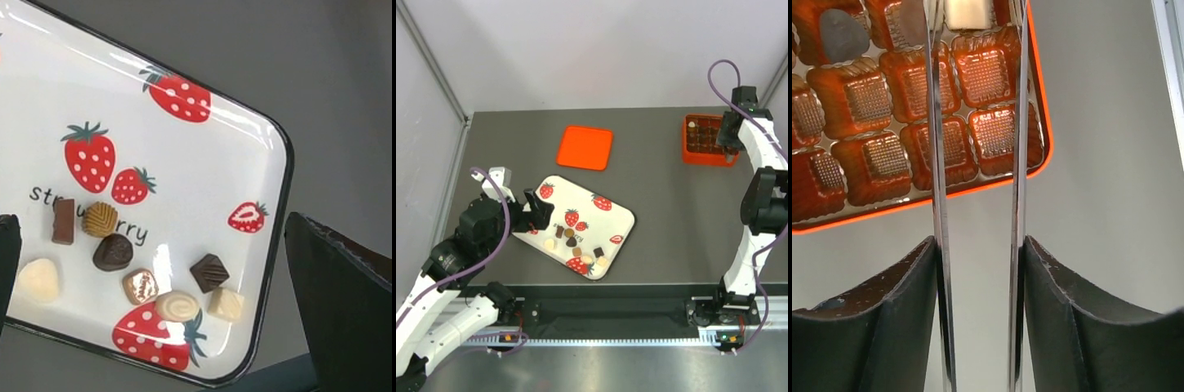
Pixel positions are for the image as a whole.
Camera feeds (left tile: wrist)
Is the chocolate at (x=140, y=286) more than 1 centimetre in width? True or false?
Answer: true
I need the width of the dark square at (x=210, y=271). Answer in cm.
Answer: roughly 2.8 centimetres
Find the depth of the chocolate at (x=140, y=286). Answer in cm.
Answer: It's roughly 38.6 centimetres from the lens.
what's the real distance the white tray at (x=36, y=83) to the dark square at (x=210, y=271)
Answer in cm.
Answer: Looks like 22.7 centimetres.
